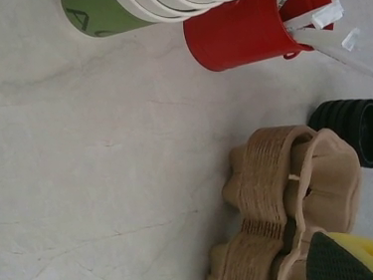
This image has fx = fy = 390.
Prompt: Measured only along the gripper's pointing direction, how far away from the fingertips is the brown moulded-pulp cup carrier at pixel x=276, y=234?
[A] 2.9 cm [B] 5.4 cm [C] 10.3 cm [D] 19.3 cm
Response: [D] 19.3 cm

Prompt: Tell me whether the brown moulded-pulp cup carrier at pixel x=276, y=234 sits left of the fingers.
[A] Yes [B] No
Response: [B] No

